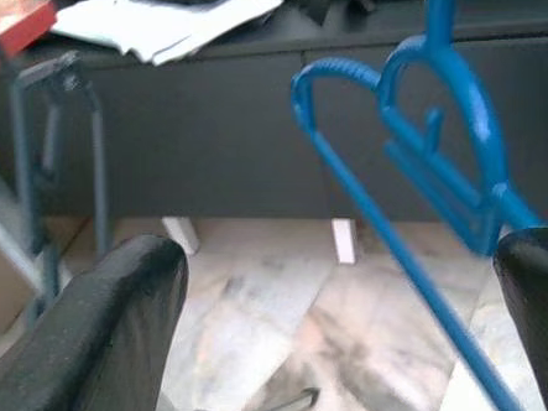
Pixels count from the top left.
From the look of it, the spot at (323, 41) is 26.3 in from the camera.
The spot at (371, 272) has a depth from the camera of 41.8 in.
From the viewpoint of this photo, the spot at (246, 405) is 35.1 in away.
Between the spot at (71, 66) and the spot at (262, 303), the one that comes first in depth is the spot at (71, 66).
